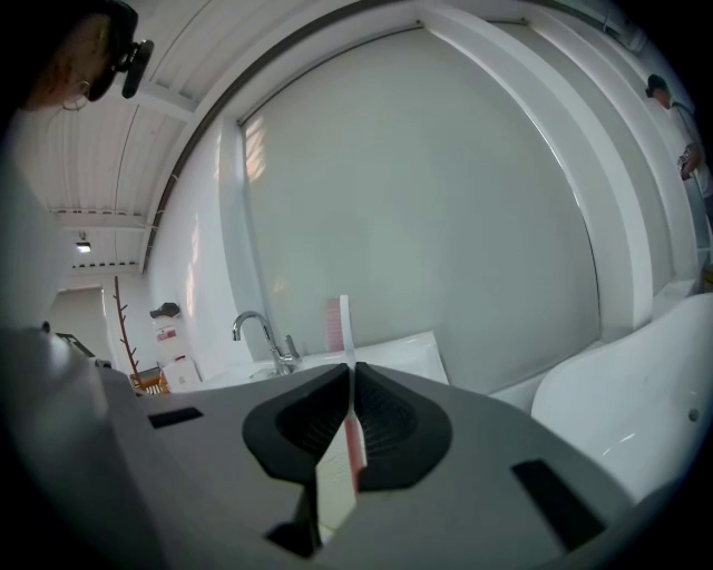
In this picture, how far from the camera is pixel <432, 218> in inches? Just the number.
21.3
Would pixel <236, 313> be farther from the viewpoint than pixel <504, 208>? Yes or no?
Yes
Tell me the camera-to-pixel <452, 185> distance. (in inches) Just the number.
19.9
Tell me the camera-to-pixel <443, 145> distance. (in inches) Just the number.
19.6
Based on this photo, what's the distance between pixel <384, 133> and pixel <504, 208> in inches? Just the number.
21.9
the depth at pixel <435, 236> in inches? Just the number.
21.3
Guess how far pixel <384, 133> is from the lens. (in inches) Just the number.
22.4
